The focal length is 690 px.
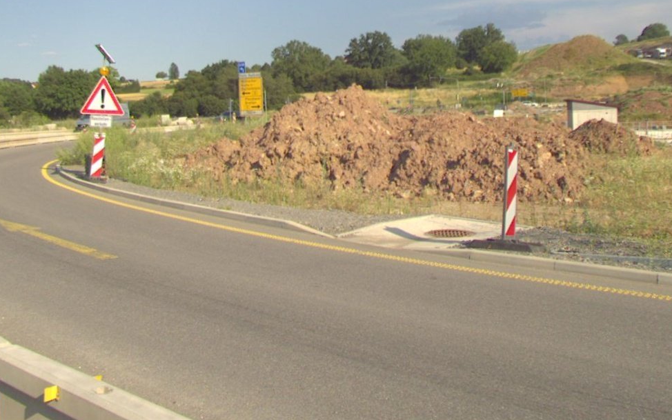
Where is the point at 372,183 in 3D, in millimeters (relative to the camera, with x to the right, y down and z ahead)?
(931, -696, 17948)

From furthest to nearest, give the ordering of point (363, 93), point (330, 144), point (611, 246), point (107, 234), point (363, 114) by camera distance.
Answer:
1. point (363, 93)
2. point (363, 114)
3. point (330, 144)
4. point (107, 234)
5. point (611, 246)

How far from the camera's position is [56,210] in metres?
12.9

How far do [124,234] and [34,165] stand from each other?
1963 cm

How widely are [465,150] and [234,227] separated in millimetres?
8730

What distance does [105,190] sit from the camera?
1576cm

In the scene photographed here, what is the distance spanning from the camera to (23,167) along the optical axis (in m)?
26.2

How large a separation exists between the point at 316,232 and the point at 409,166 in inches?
328

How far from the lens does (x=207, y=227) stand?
10.7m

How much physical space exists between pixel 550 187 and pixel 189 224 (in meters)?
8.25

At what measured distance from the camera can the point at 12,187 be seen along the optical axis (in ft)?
59.1

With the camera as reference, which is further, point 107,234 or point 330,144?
point 330,144

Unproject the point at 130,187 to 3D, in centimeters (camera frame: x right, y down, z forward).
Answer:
(-524, -56, 1745)

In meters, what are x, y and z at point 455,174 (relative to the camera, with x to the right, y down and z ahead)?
(2.77, -0.81, 16.17)

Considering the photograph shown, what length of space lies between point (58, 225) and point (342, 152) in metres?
9.77

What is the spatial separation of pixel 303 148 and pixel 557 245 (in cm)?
1186

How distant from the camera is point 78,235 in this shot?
32.1ft

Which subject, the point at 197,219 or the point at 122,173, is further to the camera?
the point at 122,173

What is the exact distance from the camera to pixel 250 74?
177ft

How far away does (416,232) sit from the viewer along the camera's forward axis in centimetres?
1034

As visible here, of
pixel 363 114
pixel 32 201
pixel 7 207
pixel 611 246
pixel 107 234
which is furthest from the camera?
pixel 363 114

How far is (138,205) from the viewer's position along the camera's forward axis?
13.7m
